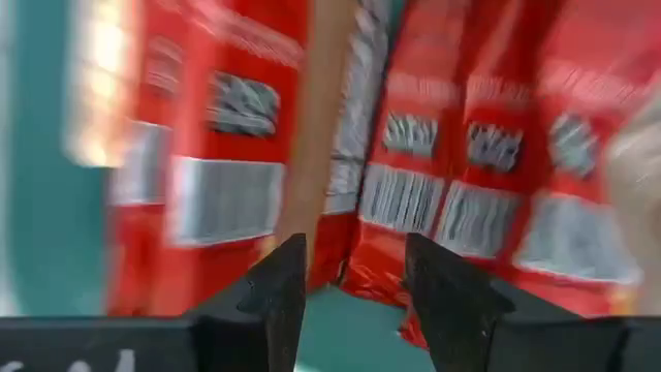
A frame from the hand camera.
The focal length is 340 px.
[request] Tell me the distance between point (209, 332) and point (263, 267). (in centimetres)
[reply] 4.2 centimeters.
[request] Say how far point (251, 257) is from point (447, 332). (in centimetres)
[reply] 7.7 centimeters.
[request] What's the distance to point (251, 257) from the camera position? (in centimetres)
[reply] 12.9 centimeters.
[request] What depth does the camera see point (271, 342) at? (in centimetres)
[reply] 6.3 centimeters.
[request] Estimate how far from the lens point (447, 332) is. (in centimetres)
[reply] 7.8 centimeters.
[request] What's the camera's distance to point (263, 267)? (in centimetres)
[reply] 7.9 centimeters.
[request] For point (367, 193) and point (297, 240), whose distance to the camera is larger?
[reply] Point (367, 193).
